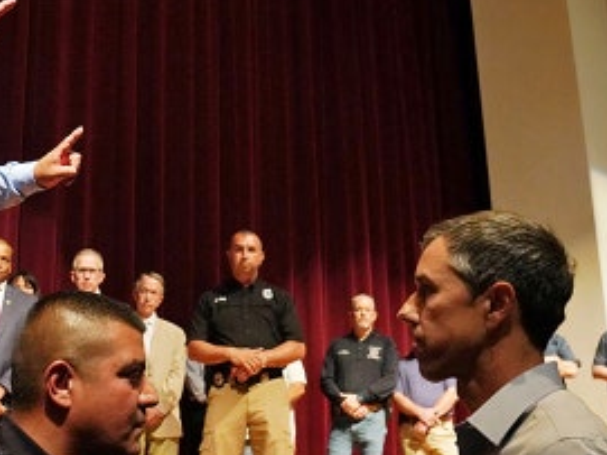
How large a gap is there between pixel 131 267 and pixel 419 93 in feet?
11.0

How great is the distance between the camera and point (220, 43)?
6698 mm

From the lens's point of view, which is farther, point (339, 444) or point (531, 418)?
point (339, 444)

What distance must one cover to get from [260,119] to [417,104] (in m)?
1.73

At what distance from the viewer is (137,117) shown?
603cm

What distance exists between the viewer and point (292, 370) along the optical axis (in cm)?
562

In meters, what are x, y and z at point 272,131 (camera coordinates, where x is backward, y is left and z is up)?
(-6.86, 0.22, 0.66)

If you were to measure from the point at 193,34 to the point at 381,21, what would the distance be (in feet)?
6.61

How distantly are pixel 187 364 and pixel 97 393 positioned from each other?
3.70m

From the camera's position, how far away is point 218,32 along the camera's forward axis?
6638 millimetres

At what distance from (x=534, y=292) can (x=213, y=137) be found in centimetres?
499

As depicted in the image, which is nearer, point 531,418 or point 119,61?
point 531,418

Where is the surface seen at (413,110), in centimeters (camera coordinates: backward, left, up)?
(-805, -85, 92)

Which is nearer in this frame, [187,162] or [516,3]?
[187,162]

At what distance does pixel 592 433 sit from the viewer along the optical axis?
52.2 inches

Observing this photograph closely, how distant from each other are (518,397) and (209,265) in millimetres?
4785

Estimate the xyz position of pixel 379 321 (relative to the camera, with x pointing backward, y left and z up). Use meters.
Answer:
(-7.25, -0.53, -0.67)

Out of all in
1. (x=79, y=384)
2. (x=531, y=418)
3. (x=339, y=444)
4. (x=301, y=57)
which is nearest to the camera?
(x=531, y=418)

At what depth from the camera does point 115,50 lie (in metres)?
5.98

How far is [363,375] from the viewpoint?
568cm

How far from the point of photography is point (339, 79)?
295 inches

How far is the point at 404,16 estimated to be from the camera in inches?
320

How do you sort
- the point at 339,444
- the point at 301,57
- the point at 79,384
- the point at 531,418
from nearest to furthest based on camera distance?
1. the point at 531,418
2. the point at 79,384
3. the point at 339,444
4. the point at 301,57
